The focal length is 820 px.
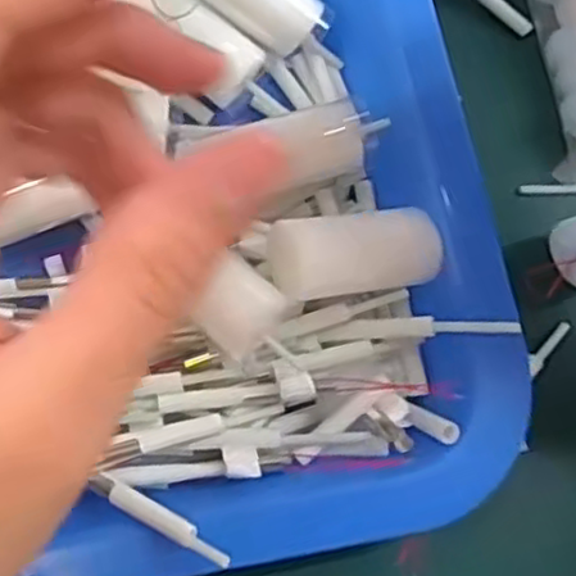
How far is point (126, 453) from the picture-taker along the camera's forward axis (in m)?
0.20

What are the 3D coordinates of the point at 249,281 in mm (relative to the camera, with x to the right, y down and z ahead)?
(-10, -2, 205)

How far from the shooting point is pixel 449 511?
21.1 cm

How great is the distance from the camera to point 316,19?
23.2cm

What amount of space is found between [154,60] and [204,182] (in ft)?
0.13

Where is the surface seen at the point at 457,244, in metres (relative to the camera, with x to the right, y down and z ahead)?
(0.043, -0.012, 0.221)

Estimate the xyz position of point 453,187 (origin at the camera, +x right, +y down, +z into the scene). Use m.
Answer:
(0.042, -0.027, 0.221)

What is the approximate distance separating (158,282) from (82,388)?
19 millimetres

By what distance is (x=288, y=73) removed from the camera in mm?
245

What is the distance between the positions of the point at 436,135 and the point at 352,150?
2.2cm

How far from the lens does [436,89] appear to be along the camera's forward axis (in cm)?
22.4

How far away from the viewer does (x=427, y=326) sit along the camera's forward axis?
8.57 inches

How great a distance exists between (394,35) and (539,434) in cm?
12.3

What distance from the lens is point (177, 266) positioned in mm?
123

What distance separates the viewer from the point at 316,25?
0.23 meters

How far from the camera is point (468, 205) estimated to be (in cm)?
22.0

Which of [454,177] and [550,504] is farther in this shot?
[550,504]

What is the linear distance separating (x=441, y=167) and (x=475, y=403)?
2.35 inches

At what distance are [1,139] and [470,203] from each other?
0.12m
